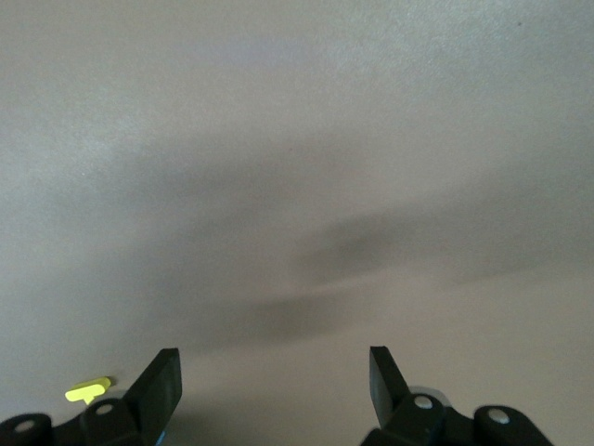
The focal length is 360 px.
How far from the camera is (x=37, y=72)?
195 millimetres

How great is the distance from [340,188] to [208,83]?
9.2cm

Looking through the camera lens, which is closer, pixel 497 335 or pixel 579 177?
pixel 579 177

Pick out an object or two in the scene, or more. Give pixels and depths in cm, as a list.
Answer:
- yellow letter [88,390]: 25.3 cm

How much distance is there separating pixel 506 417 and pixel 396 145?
0.453 ft

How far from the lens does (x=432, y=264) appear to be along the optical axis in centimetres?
21.7

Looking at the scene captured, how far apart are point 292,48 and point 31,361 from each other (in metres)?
0.281

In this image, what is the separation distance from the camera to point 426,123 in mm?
191

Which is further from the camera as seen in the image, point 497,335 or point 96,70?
point 497,335

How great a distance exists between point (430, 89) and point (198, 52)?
0.123 metres

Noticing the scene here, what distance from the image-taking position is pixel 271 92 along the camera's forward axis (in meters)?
0.191

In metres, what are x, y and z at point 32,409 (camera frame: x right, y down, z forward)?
(-0.206, 0.142, 0.274)

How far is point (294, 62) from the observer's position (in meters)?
0.186

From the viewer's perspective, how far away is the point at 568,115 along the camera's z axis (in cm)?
18.6

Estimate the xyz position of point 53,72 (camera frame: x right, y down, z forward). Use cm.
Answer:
(-13.4, -8.3, 19.4)

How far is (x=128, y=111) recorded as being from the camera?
0.198 meters

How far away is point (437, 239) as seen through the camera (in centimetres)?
21.2

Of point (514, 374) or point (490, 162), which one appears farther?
point (514, 374)
